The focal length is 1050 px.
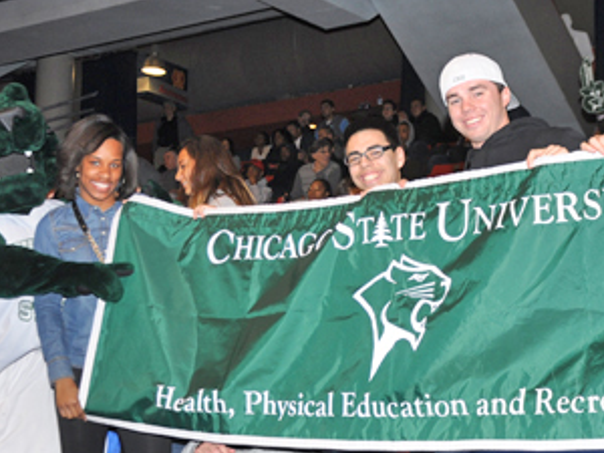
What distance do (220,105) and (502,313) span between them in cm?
1938

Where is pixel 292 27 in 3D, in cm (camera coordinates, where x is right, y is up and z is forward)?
(-18, 399, 2089)

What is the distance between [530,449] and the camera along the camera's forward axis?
111 inches

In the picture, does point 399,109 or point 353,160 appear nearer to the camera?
point 353,160

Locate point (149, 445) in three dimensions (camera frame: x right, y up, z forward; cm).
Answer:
(-53, -77, 374)

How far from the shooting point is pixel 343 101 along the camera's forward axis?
67.6 ft

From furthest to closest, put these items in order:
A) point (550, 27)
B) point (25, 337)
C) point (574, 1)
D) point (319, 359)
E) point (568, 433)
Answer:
1. point (574, 1)
2. point (550, 27)
3. point (25, 337)
4. point (319, 359)
5. point (568, 433)

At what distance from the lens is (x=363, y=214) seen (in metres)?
3.44

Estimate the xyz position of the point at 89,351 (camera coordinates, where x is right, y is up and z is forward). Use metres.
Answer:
(-0.76, -0.45, 3.85)

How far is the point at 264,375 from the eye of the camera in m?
3.44

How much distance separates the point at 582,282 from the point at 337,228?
2.96 feet

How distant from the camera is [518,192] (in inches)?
123

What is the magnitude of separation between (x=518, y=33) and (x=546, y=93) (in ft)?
3.58

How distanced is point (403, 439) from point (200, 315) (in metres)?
0.97

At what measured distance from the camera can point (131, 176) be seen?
13.2 ft

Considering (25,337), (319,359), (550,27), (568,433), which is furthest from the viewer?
(550,27)

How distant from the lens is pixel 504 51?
13019mm

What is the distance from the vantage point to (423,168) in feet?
36.3

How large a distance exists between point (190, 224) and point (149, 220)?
16cm

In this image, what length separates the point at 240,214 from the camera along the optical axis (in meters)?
3.79

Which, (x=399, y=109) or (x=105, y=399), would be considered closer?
(x=105, y=399)

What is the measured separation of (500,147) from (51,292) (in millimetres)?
1672

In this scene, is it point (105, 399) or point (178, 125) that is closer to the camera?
point (105, 399)
